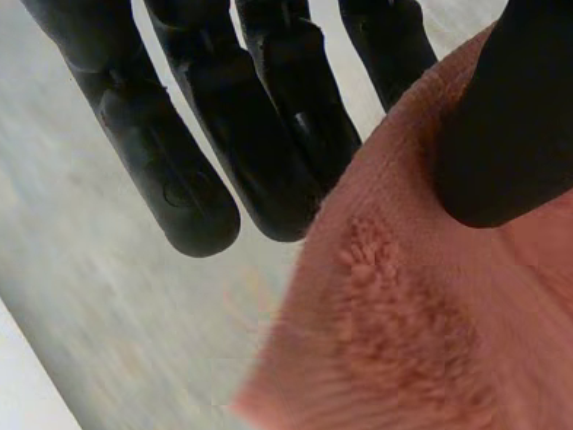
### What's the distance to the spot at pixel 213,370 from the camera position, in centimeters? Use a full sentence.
From the viewpoint of this photo, the spot at pixel 213,370 is 57.6 centimeters away.

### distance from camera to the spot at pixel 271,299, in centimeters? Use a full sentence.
From the lens, the spot at pixel 271,299 is about 58.0 centimeters away.

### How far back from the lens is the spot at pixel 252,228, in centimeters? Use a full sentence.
Seen from the camera, the spot at pixel 252,228 lies at a depth of 59.9 centimeters.

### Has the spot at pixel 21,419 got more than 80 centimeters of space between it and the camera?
nope

